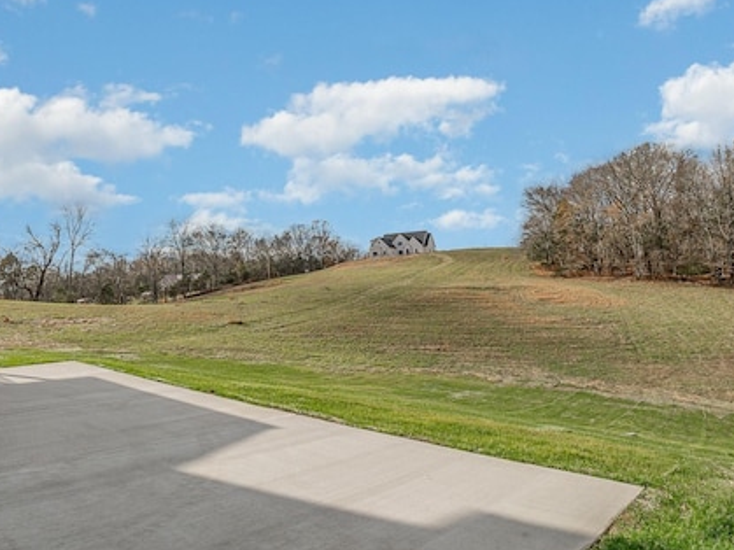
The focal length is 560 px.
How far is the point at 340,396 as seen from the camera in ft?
34.6

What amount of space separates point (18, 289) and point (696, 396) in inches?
2069

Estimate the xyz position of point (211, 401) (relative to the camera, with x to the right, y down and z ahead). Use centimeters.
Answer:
(-213, 173, 770)

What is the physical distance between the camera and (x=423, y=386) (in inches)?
647

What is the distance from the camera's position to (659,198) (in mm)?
43973

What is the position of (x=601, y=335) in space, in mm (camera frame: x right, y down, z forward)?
(10311, 2640, 24601)

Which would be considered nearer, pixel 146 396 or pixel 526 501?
pixel 526 501

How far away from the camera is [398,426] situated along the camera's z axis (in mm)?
6554

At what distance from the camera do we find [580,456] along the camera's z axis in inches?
222

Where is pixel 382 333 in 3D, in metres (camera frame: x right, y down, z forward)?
(0.72, 2.66, 25.54)

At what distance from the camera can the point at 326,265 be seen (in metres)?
71.5

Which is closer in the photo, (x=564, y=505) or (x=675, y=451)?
(x=564, y=505)

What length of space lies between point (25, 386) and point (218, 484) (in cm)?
616

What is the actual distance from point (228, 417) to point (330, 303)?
96.7 feet

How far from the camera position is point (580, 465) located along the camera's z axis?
5.19m

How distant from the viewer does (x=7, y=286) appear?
49.2 metres

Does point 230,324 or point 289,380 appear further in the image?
point 230,324

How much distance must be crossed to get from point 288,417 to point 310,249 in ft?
208

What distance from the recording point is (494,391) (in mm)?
16193

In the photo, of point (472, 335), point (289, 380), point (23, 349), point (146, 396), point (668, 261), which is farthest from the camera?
point (668, 261)

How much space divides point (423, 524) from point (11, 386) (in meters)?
7.94

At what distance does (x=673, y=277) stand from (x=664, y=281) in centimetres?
148

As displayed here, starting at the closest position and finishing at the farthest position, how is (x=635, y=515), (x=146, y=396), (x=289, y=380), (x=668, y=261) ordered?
(x=635, y=515) < (x=146, y=396) < (x=289, y=380) < (x=668, y=261)
